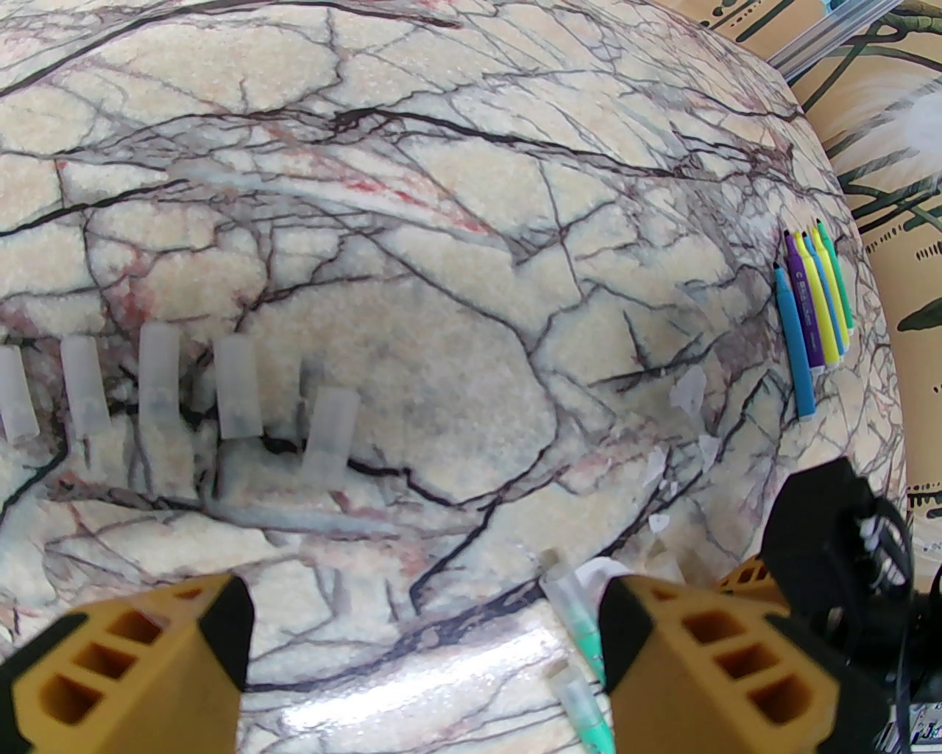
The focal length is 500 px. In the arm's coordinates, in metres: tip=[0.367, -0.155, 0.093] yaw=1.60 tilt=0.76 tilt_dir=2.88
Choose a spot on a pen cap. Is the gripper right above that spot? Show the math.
Pen cap: at (20, 425)
Spot straight below the gripper: (341, 542)
Offset right in the image ≈ -0.128 m
Offset up in the image ≈ 0.032 m
Image right, in the arm's axes = (cos(yaw), sin(yaw)) = (cos(1.60), sin(1.60)) = (-0.029, 1.000)
Image up, in the arm's axes = (-sin(yaw), cos(yaw)) = (-1.000, -0.029)
Move = offset right × image right + offset up × image up = -0.128 × (-0.029, 1.000) + 0.032 × (-1.000, -0.029) = (-0.028, -0.129) m
Goal = tip + move = (0.367, -0.155) + (-0.028, -0.129) = (0.339, -0.284) m
Distance to move = √((-0.028)² + (-0.129)²) = 0.132 m
Lined up (within 0.02 m)? 0.132 ≥ 0.02, so no
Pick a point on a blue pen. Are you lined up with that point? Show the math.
Blue pen: at (783, 294)
Spot straight below the gripper: (341, 542)
Offset right in the image ≈ 0.309 m
Offset up in the image ≈ 0.139 m
Image right, in the arm's axes = (cos(yaw), sin(yaw)) = (cos(1.60), sin(1.60)) = (-0.029, 1.000)
Image up, in the arm's axes = (-sin(yaw), cos(yaw)) = (-1.000, -0.029)
Move = offset right × image right + offset up × image up = 0.309 × (-0.029, 1.000) + 0.139 × (-1.000, -0.029) = (-0.148, 0.305) m
Goal = tip + move = (0.367, -0.155) + (-0.148, 0.305) = (0.219, 0.150) m
Distance to move = √((-0.148)² + 0.305²) = 0.339 m
Lined up (within 0.02 m)? 0.339 ≥ 0.02, so no
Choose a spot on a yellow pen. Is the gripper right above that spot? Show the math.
Yellow pen: at (829, 342)
Spot straight below the gripper: (341, 542)
Offset right in the image ≈ 0.386 m
Offset up in the image ≈ 0.111 m
Image right, in the arm's axes = (cos(yaw), sin(yaw)) = (cos(1.60), sin(1.60)) = (-0.029, 1.000)
Image up, in the arm's axes = (-sin(yaw), cos(yaw)) = (-1.000, -0.029)
Move = offset right × image right + offset up × image up = 0.386 × (-0.029, 1.000) + 0.111 × (-1.000, -0.029) = (-0.122, 0.383) m
Goal = tip + move = (0.367, -0.155) + (-0.122, 0.383) = (0.245, 0.228) m
Distance to move = √((-0.122)² + 0.383²) = 0.402 m
Lined up (within 0.02 m)? 0.402 ≥ 0.02, so no
